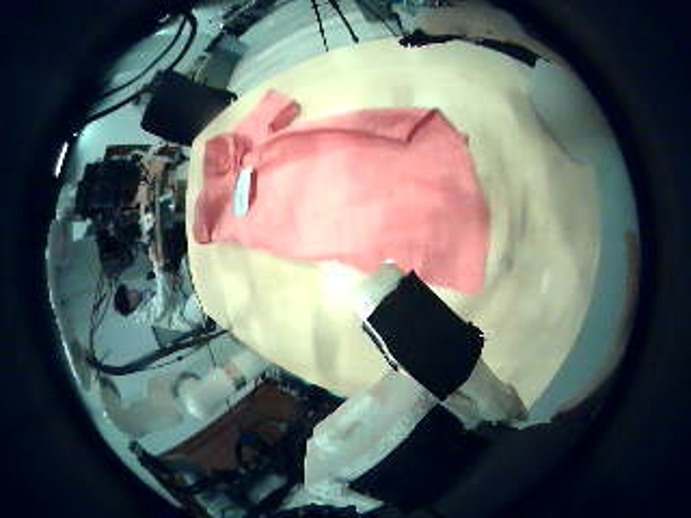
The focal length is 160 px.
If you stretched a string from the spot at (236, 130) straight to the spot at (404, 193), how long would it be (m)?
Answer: 0.445 meters
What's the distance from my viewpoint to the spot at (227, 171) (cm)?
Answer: 29.2 centimeters
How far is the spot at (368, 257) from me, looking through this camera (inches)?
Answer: 8.2 inches
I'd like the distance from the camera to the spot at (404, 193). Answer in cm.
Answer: 18.3 centimeters
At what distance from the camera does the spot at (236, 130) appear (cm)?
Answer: 30.9 centimeters
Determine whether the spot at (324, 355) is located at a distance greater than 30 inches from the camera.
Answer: No
